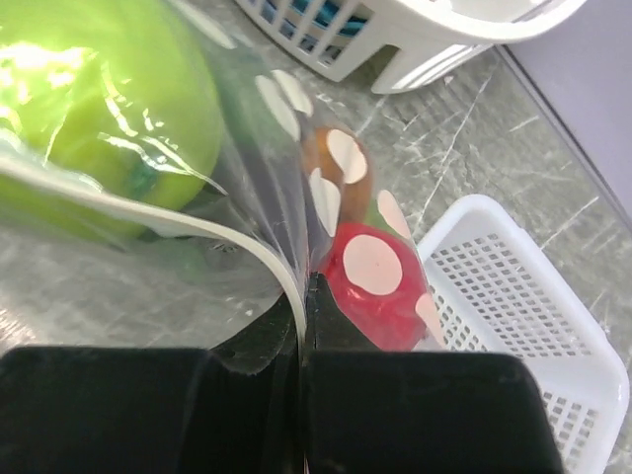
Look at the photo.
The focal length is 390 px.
Question: Determine whether point <615, 259> is positioned farther from the camera than point <568, 398>.
Answer: Yes.

Question: Determine whether point <471, 97> is positioned farther from the camera than point <324, 323>.
Answer: Yes.

Question: Determine whether point <451, 155> is positioned farther from the camera than point <577, 458>.
Answer: Yes.

Question: Estimate the camera's range to point <475, 117>. I need it in centimeters.
Answer: About 47.8 cm.

Question: Find the distance between point <568, 398> and point <615, 259>. I need it in centimeters.
Answer: About 27.0 cm apart.

Question: Straight-line distance, point <451, 155> to point <471, 97> in centimeters?
Answer: About 8.8 cm apart.

Question: What is the distance between point <475, 117> and point <577, 458>, measured point to point in centimeters?
Answer: It comes to 37.3 cm.

